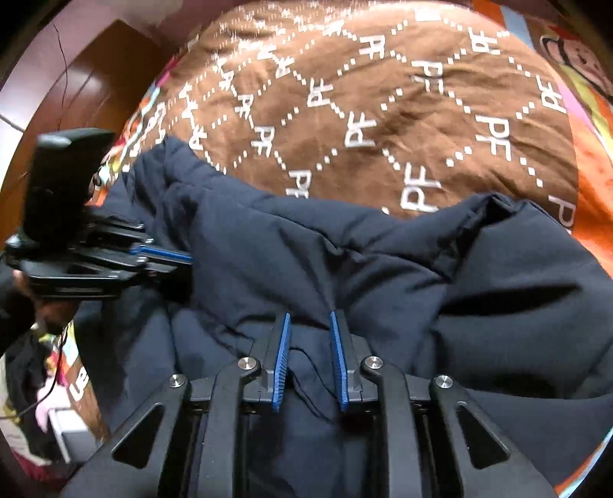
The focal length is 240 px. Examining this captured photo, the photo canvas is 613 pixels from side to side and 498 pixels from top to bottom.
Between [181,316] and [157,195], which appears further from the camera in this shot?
[157,195]

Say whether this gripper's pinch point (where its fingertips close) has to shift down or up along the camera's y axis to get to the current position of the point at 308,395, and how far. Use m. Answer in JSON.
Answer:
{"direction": "down", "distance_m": 0.028}

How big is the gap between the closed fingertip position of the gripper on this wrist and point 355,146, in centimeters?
10.9

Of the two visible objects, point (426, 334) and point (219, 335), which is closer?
point (426, 334)

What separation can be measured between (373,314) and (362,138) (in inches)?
4.03

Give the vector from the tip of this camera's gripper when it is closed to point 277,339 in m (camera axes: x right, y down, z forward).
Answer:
(-0.014, -0.004, -0.038)

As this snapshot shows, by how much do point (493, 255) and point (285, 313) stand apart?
107mm

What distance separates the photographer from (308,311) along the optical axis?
0.117 metres

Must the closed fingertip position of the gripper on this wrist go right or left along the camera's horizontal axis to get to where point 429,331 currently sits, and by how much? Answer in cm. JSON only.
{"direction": "right", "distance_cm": 5.4}

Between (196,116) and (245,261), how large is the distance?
0.219 metres

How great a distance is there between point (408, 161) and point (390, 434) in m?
0.127

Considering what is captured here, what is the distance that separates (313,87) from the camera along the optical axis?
0.489 ft

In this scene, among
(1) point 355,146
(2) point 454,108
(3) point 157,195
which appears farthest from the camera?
(3) point 157,195

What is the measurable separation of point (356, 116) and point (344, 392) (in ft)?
0.490

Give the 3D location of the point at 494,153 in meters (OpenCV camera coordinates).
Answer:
(0.095, -0.054, 0.083)

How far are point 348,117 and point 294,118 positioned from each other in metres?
0.048

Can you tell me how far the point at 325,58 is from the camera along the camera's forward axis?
141 mm

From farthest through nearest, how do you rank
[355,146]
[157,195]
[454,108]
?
[157,195] → [355,146] → [454,108]

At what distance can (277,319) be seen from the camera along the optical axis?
105 millimetres

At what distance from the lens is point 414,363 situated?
0.093 m

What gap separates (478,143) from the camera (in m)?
0.088

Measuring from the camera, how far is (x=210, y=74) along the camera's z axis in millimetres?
234

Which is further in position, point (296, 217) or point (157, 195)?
point (157, 195)

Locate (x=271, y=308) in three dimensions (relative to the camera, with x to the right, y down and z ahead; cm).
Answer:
(-2.0, 2.7, 12.3)

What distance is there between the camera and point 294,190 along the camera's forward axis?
0.162 meters

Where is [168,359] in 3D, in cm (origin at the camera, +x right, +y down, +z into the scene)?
(-8.8, 6.4, 12.0)

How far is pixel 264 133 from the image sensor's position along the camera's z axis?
177 mm
